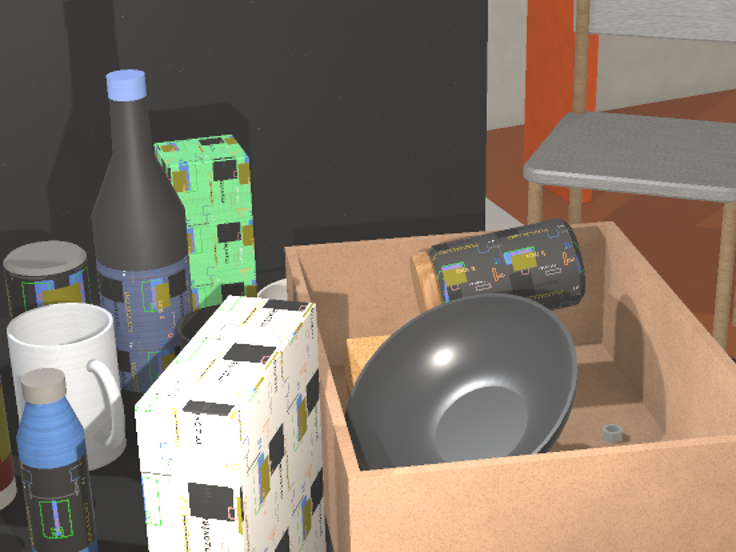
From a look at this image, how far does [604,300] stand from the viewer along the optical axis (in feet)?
4.388

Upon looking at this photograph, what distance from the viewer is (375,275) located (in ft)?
4.259

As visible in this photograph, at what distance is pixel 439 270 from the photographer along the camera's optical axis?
1.203 meters

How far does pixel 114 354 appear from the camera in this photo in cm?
116.4

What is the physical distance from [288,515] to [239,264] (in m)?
0.402

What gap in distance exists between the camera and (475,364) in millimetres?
1094

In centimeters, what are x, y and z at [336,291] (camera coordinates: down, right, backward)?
(1.4, -2.8, -129.8)

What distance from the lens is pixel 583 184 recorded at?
282.5 centimetres

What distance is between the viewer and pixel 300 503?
3.132 feet

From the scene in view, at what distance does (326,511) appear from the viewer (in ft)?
3.593

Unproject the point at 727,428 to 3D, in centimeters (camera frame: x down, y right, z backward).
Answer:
(11.1, 26.2, -105.9)

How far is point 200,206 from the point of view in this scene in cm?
126.0

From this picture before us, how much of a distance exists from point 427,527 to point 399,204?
864mm

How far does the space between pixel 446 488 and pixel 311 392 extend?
0.109m

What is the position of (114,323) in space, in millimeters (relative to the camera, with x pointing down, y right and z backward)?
(39, -209, -1190)

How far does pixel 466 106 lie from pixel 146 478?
997 mm
